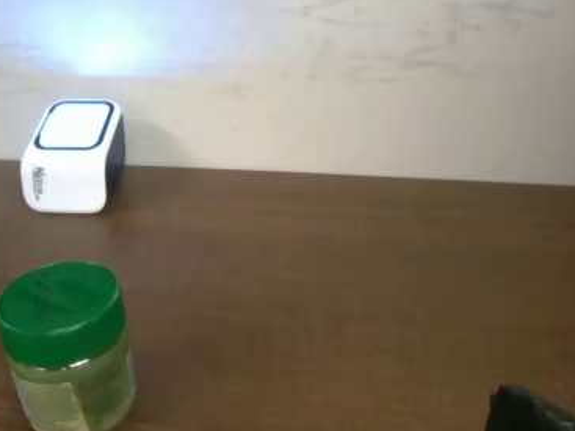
Q: When you look at this picture and think about how far things are from the camera, which would you say is nearer, the surface at [39, 405] or the surface at [204, 339]?
A) the surface at [204, 339]
B) the surface at [39, 405]
A: B)
Q: For this image, is the camera closer to the surface at [55, 354] or not, when compared with the surface at [448, 228]?
A) No
B) Yes
A: B)
Q: depth from camera for the surface at [367, 405]
A) 0.15m
B) 0.10m
C) 0.32m
D) 0.22m
A: C)
Q: Say the depth of the surface at [326, 10].
A) 2.44m
B) 0.56m
C) 5.11m
D) 1.16m
A: B)
Q: Where along the depth axis is the surface at [32, 35], counting from the camera?
A) 0.57m
B) 0.28m
A: A)
Q: Could you tell me how far apart the surface at [367, 405] and the surface at [32, 35] really are?
A) 1.09m
B) 2.20m
C) 0.54m
D) 4.43m
A: C)
